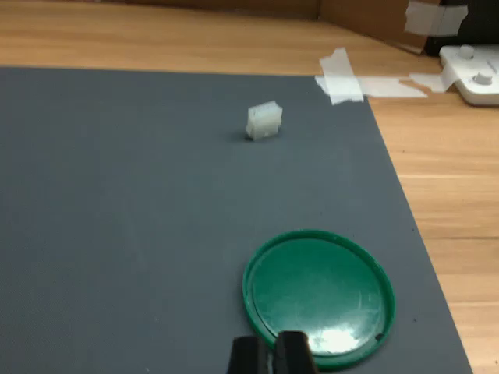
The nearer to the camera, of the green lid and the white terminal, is the green lid.
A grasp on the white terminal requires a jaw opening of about 2.9 centimetres.
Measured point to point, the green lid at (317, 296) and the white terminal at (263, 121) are 14.8 centimetres apart.
